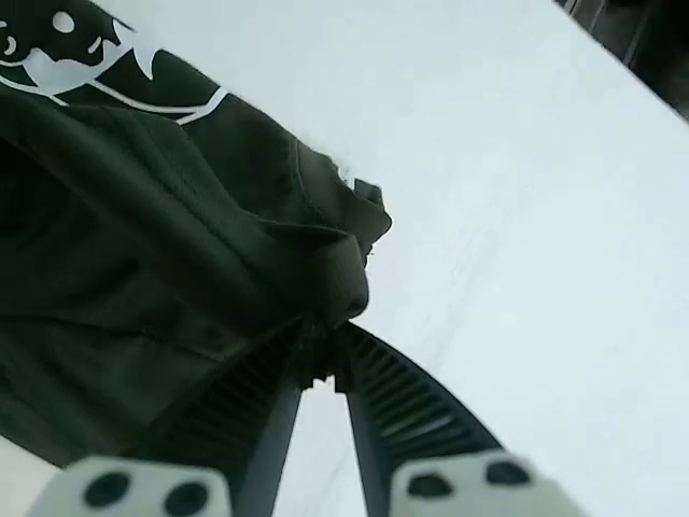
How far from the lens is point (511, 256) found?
318mm

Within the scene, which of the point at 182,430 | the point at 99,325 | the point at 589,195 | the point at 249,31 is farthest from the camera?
the point at 589,195

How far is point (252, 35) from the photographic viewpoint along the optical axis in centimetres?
27.8

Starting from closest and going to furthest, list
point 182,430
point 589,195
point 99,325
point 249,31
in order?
point 182,430 → point 99,325 → point 249,31 → point 589,195

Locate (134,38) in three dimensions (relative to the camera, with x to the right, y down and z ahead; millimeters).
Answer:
(-111, -111, 245)

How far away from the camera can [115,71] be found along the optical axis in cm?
23.5

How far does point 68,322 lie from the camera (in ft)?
0.720

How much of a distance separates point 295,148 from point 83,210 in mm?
104

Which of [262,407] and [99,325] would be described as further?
[99,325]

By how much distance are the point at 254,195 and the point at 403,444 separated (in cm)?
18.3

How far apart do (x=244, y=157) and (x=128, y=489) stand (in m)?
0.199

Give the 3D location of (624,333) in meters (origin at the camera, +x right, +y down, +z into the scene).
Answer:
(0.189, 0.052, 0.342)

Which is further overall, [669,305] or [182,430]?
[669,305]

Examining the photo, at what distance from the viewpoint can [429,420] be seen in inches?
3.71

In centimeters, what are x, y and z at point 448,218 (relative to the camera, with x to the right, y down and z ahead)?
(5.9, -2.6, 30.6)

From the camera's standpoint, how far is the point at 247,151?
250 millimetres

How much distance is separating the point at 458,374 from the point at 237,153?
18.1 centimetres

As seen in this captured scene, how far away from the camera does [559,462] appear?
0.313 metres

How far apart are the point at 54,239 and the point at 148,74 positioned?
90mm

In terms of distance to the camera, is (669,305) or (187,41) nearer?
(187,41)

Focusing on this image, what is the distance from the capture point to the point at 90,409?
21.6cm

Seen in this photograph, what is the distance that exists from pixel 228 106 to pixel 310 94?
5.5 cm

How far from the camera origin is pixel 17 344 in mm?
212
